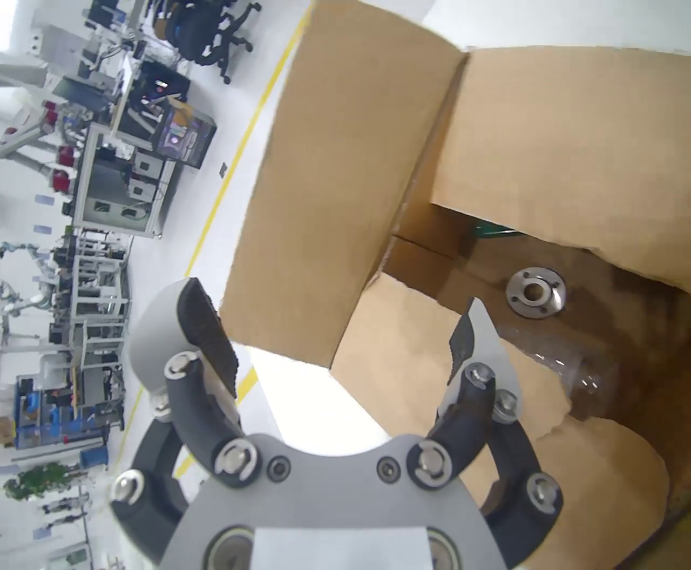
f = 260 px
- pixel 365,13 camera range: 7.0 inches.
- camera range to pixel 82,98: 79.8 inches.
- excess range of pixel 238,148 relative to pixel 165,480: 78.2 inches.
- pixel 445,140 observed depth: 8.7 inches.
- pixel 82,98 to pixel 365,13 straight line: 128.4 inches.
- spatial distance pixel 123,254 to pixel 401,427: 229.3 inches.
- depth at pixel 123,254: 176.7 inches.
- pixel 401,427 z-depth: 8.2 inches.
